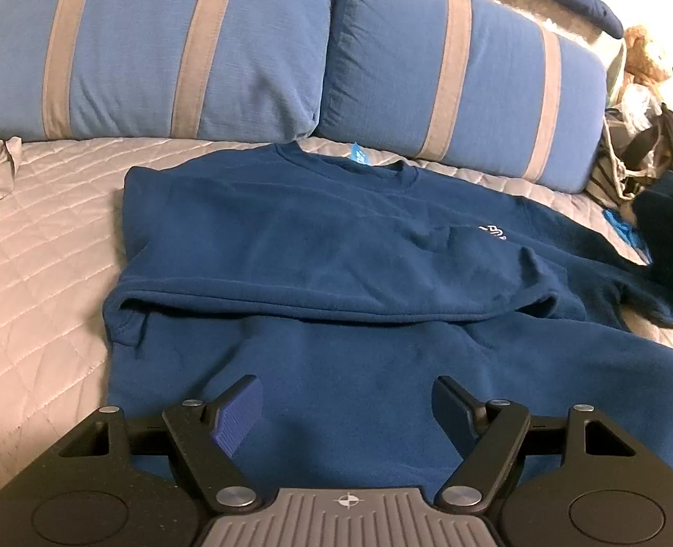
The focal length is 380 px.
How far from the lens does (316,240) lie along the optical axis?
32.7cm

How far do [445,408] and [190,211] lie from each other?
0.283 meters

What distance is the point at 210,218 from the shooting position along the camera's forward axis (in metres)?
0.322

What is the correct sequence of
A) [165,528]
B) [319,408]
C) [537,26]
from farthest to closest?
[537,26] > [319,408] > [165,528]

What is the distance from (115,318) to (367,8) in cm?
54.1

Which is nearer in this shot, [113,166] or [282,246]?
[282,246]

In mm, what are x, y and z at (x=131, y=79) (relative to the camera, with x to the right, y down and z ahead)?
(-278, -267, 418)

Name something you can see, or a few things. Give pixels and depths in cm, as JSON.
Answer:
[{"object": "grey quilted bedspread", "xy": [28, 282], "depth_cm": 24.4}]

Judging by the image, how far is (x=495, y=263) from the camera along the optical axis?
35.1cm

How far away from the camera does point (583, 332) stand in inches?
11.15

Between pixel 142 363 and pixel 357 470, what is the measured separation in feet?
0.454

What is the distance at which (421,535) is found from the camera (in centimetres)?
4.9

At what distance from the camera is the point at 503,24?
52.5 centimetres

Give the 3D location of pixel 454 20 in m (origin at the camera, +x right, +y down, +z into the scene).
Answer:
(0.187, -0.418, 0.508)

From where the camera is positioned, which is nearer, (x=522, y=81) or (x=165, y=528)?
(x=165, y=528)

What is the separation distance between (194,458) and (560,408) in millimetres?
242

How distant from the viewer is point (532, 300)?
310 millimetres

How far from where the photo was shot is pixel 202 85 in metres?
0.460
